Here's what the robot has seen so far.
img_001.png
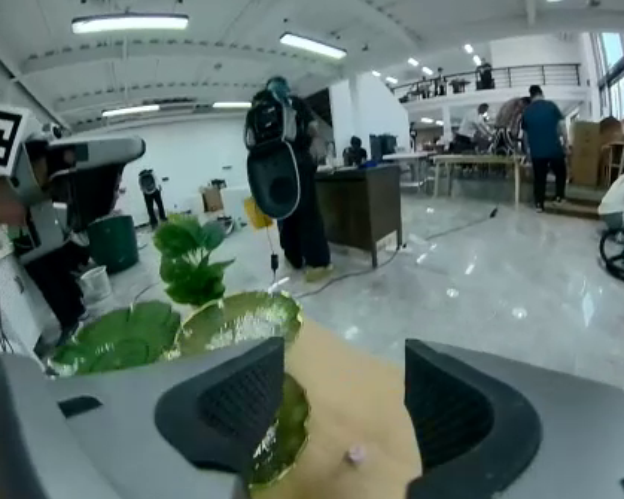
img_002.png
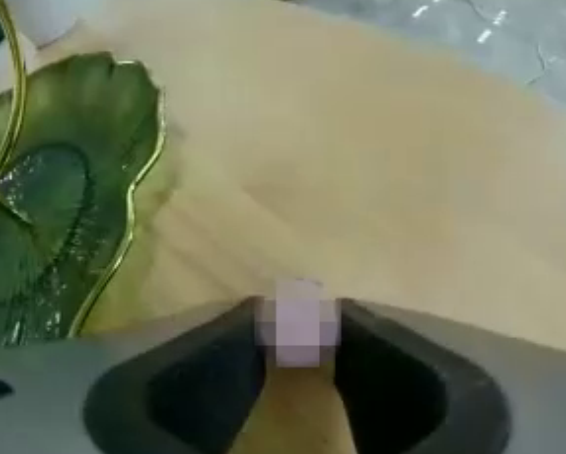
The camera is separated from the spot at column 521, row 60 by 0.74 metres.
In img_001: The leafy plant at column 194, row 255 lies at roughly 0.56 metres from the camera.
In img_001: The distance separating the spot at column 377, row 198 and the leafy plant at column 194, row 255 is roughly 1.31 metres.
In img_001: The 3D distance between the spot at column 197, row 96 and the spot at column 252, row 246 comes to 4.16 metres.
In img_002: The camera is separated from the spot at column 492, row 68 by 0.74 metres.
